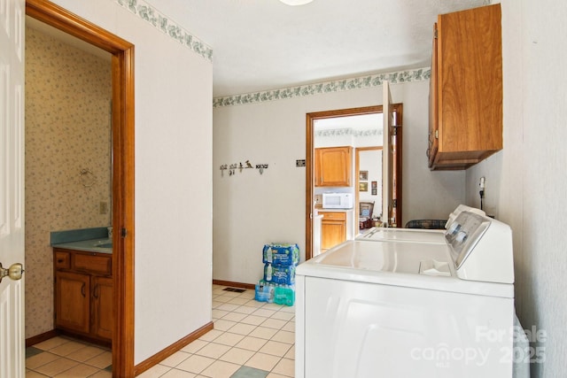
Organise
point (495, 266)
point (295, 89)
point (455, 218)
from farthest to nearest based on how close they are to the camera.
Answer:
1. point (295, 89)
2. point (455, 218)
3. point (495, 266)

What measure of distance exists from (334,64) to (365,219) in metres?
5.51

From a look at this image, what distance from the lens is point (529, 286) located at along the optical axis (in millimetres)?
987

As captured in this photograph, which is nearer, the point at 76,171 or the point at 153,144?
the point at 153,144

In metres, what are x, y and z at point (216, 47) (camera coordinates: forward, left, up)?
(2.67, 0.59, 1.24)

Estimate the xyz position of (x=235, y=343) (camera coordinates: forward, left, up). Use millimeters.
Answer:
(2402, 381, -1223)

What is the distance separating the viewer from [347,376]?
0.92 meters

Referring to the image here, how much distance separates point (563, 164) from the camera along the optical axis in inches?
28.1

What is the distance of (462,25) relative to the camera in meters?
1.41

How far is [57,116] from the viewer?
2.59 meters

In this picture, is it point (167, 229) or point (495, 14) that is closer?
point (495, 14)

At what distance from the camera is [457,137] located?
4.63 feet

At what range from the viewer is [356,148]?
21.6ft

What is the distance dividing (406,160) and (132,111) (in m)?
2.54

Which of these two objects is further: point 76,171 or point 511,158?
point 76,171

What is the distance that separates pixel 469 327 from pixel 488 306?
0.25 feet

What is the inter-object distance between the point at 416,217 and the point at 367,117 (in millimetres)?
2574

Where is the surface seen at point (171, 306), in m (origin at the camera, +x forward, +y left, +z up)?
(2.23, 0.82, -0.86)

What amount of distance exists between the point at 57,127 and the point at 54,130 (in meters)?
0.03

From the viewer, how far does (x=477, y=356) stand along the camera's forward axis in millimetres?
786

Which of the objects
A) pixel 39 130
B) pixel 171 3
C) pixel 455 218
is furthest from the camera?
pixel 39 130

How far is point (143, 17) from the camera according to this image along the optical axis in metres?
2.01

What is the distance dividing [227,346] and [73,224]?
1736 mm
